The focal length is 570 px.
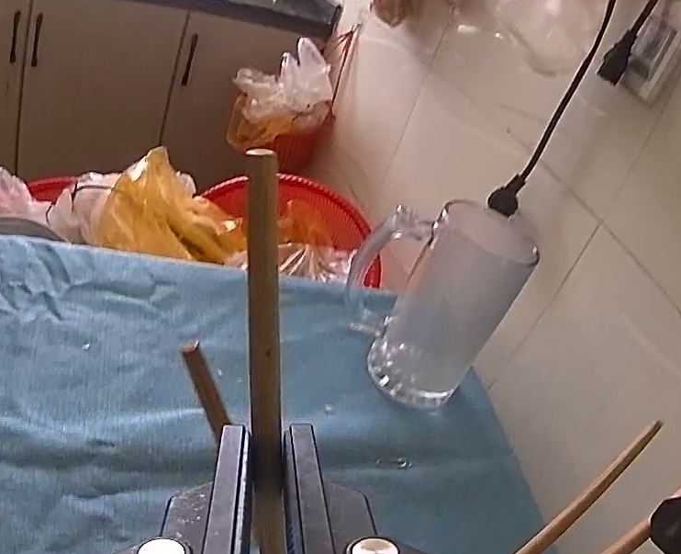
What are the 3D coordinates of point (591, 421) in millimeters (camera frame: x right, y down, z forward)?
(250, 137, 505)

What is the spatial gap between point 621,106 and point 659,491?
365 millimetres

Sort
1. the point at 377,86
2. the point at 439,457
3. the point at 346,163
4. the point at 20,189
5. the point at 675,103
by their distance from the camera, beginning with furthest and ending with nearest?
1. the point at 346,163
2. the point at 377,86
3. the point at 20,189
4. the point at 675,103
5. the point at 439,457

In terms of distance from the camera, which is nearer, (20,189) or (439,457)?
(439,457)

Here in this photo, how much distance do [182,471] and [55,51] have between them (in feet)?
3.81

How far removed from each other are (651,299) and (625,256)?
0.173 ft

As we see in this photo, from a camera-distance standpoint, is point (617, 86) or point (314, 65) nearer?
point (617, 86)

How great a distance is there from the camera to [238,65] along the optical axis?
126.6 centimetres

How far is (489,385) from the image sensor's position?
0.66 metres

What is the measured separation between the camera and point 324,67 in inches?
42.72

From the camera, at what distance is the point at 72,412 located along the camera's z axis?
320mm

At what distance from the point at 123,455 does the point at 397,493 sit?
185 mm

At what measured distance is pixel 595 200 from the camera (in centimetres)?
53.7

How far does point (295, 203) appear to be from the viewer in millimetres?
889

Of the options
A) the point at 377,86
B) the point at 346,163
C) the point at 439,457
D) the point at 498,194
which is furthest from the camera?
the point at 346,163

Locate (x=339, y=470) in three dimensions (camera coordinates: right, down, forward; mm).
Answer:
(1, 129, 363)

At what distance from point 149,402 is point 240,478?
10.86 inches

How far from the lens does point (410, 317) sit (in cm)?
42.2

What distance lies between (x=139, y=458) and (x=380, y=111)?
0.83 metres

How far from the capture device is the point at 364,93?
3.517ft

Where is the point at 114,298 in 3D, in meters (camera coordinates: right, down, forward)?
(-0.175, 0.016, 0.413)

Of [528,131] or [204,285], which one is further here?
[528,131]

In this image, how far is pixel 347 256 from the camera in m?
0.81
